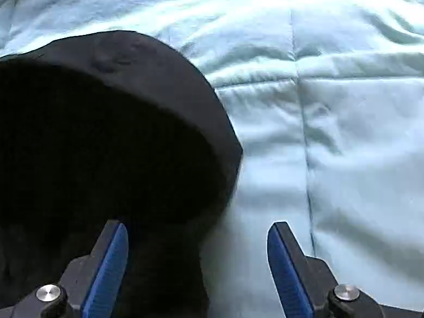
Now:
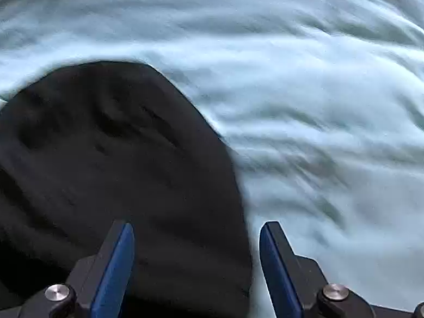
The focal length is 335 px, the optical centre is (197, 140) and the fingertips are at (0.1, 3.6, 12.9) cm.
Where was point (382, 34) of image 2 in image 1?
out of view
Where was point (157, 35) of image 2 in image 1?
[115, 10]
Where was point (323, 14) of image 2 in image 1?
out of view
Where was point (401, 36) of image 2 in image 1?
out of view
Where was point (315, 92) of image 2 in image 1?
[278, 27]
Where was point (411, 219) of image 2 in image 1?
[400, 126]
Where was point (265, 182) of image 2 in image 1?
[244, 120]
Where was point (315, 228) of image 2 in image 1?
[304, 154]
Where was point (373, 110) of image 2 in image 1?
[340, 32]
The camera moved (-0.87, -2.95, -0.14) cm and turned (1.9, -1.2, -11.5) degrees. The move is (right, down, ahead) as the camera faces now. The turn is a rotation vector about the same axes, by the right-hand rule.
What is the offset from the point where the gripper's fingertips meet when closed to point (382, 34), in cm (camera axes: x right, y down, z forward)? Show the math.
In image 1: out of view, so can't triangulate
Estimated depth ~ 27.0 cm
Right of the camera ~ 17.5 cm
Down from the camera ~ -10.1 cm
From the fingertips = (right, down, depth) - fingertips = (17.5, -10.1, 27.0) - (0.1, 3.6, 12.9) = (17.4, -13.7, 14.1) cm
Between the fingers? no
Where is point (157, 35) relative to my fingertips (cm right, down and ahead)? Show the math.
In image 1: (115, 10)
Lens distortion: too large to triangulate
Estimated depth ~ 32.8 cm
Right of the camera ~ -4.2 cm
Down from the camera ~ -10.8 cm
From the fingertips = (right, down, depth) - fingertips = (-4.2, -10.8, 32.8) - (0.1, 3.6, 12.9) = (-4.3, -14.4, 19.9) cm
Between the fingers? no
